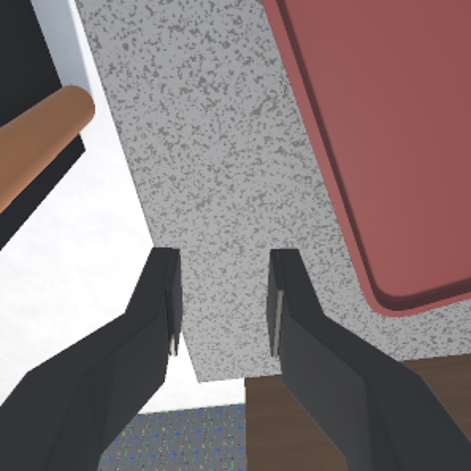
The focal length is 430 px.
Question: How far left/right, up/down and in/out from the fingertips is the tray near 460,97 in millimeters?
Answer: Right: 121 mm, then up: 27 mm, then forward: 124 mm.

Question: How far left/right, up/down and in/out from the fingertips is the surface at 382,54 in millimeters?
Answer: Right: 77 mm, then up: 48 mm, then forward: 124 mm.

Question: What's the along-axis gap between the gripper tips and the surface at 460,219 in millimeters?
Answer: 125 mm.

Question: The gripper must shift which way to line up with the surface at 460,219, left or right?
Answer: Right.

